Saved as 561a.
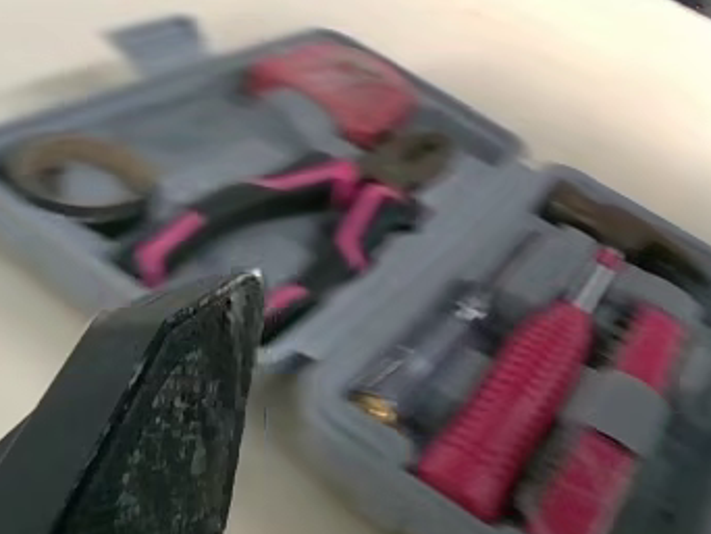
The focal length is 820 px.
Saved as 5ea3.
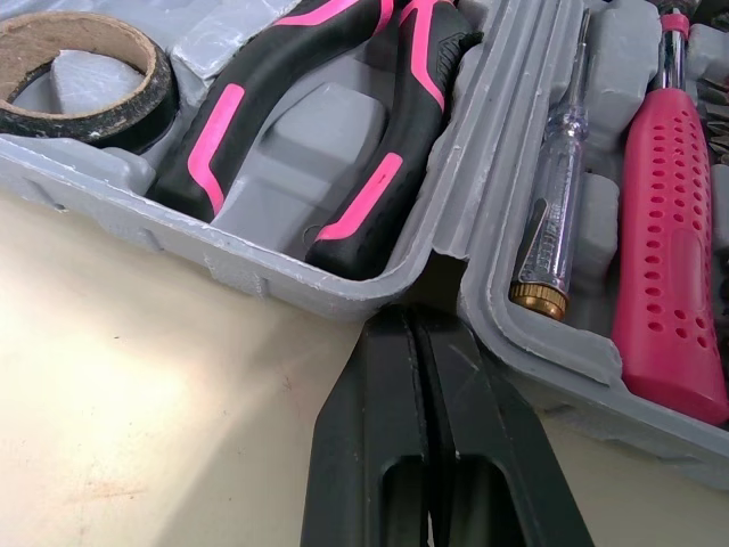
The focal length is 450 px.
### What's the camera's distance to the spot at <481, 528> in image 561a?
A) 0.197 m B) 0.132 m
A

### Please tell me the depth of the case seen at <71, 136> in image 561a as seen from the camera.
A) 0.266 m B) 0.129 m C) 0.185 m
A

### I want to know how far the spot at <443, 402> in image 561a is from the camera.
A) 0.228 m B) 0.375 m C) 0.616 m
A

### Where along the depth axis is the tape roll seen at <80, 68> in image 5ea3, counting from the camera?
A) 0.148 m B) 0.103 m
B

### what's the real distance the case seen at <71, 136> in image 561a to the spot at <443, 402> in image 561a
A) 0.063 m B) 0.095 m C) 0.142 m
C

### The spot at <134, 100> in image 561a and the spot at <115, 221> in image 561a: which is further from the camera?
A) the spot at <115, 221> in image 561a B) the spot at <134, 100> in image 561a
B

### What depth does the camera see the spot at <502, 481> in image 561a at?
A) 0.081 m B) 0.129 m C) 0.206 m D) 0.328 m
C

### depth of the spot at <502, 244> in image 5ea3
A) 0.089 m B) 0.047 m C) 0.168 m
A

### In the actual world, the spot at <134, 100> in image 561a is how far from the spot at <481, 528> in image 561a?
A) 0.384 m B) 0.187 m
B

